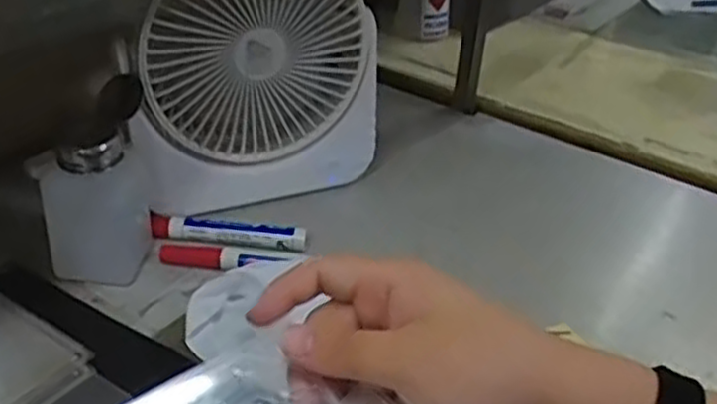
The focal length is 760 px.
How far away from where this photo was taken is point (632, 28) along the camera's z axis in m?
1.194

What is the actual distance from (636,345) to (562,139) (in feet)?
0.896

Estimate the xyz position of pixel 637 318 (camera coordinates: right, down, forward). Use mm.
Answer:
(192, 80, 527)

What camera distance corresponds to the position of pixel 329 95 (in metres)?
0.577

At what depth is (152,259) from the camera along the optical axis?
53.0 centimetres

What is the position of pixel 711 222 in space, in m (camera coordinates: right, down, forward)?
(0.289, 0.017, 0.626)

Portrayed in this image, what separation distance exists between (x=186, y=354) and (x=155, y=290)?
6.8 centimetres

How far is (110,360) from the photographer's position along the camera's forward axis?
44.7 cm

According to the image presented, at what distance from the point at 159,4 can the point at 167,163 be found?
119 millimetres

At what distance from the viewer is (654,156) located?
2.342ft

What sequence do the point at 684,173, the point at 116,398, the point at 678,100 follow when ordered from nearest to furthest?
1. the point at 116,398
2. the point at 684,173
3. the point at 678,100

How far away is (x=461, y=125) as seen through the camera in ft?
2.340

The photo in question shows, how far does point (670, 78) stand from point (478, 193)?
0.396 meters

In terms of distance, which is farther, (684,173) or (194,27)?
(684,173)

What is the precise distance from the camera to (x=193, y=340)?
45.6cm

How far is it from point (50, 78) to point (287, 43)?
0.236 metres

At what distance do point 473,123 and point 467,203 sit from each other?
11.3 cm

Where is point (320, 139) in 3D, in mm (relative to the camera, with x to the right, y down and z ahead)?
(-29, -48, 589)

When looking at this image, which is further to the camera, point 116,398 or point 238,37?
point 238,37

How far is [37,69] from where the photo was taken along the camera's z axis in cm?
63.6

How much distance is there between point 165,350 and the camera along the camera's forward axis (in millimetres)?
458

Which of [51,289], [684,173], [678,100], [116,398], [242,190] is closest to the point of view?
[116,398]

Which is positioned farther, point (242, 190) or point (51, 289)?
point (242, 190)
